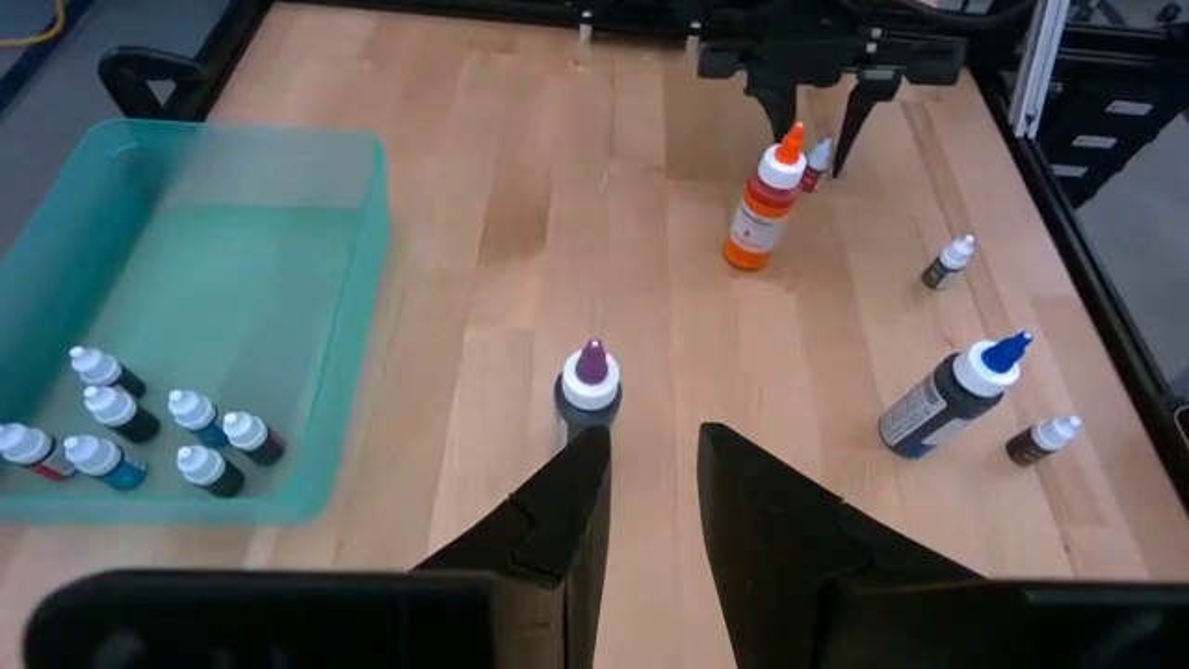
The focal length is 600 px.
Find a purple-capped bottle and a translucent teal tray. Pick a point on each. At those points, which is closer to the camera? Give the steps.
Purple-capped bottle: pixel (587, 389), depth ≈ 28.2 cm
Translucent teal tray: pixel (195, 259), depth ≈ 41.6 cm
Compare the depths: 28.2 < 41.6
Closer to the camera: purple-capped bottle
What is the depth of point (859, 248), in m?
0.476
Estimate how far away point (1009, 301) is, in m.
0.458
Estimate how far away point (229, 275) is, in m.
0.411
